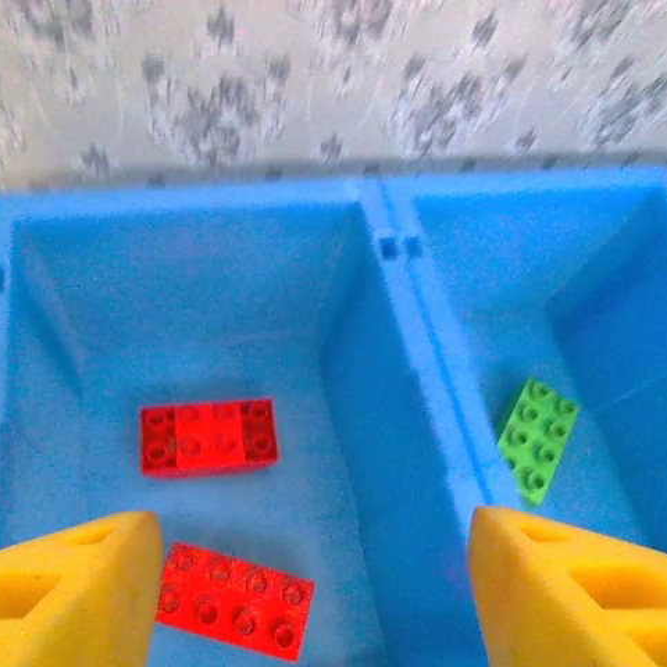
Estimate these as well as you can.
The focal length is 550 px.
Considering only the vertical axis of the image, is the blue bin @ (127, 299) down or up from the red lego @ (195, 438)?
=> Up
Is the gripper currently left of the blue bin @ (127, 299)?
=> No
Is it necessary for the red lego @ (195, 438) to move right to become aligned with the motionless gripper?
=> Yes
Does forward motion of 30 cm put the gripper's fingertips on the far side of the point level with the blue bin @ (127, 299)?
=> Yes
